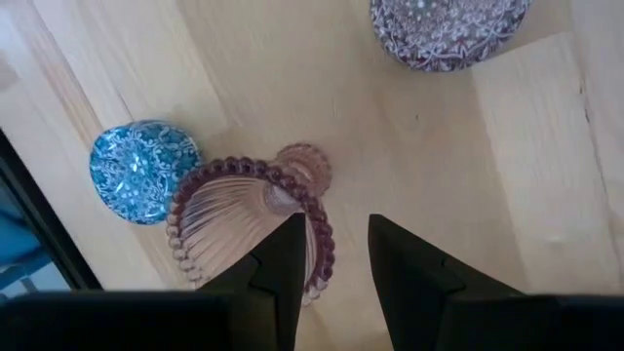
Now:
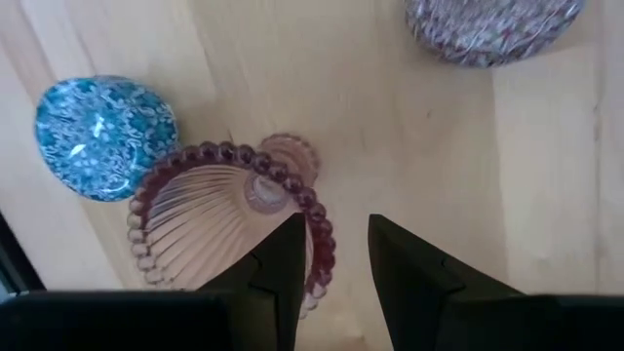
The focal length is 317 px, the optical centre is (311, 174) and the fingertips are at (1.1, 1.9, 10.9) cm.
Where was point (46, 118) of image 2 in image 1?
[97, 161]
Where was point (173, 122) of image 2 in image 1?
[195, 152]
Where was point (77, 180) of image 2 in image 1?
[125, 209]
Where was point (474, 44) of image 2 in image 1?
[433, 53]
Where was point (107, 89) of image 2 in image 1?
[139, 133]
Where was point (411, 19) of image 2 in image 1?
[378, 39]
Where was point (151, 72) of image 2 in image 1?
[175, 111]
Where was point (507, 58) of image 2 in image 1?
[467, 61]
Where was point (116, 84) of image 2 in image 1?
[146, 127]
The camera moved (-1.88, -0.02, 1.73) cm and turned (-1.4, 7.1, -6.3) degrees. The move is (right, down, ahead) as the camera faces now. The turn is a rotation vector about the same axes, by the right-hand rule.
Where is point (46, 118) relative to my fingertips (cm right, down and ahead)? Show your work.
Match in image 1: (97, 161)
Lens distortion: small
With the camera's turn undone = (97, 161) rotated by (1.4, -7.1, 6.3) degrees = (37, 123)
Disparity in x = 37 - 46 = -9 px, too small to triangulate
Depth by eye ≈ 14.4 cm
Right of the camera ≈ -12.2 cm
Down from the camera ≈ -2.6 cm
Offset = (right, down, depth) - fingertips = (-12.2, -2.6, 14.4) - (1.1, 1.9, 10.9) = (-13.3, -4.5, 3.5) cm
Between the fingers? no
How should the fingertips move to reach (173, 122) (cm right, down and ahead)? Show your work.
Match in image 1: (195, 152)
Lens distortion: small
With the camera's turn undone = (195, 152) rotated by (1.4, -7.1, 6.3) degrees = (152, 127)
Disparity in x = 152 - 173 = -21 px
Pixels from centre = 152 - 311 = -159 px
Depth = (focal length × move right - pixels from centre × move ahead) / disparity = (317 × (-1.88) - (-159) × 1.73) / (-21) = (-595.96 - (-275.07)) / (-21) = -320.89 / (-21) = 15.3 cm
Right of the camera = (x - centre x) × depth / focal length = (173 - 311) × 15.3 / 317 = -6.7 cm
Down from the camera = (y - centre y) × depth / focal length = (122 - 174) × 15.3 / 317 = -2.5 cm
Offset = (right, down, depth) - fingertips = (-6.7, -2.5, 15.3) - (1.1, 1.9, 10.9) = (-7.8, -4.4, 4.4) cm
Between the fingers? no
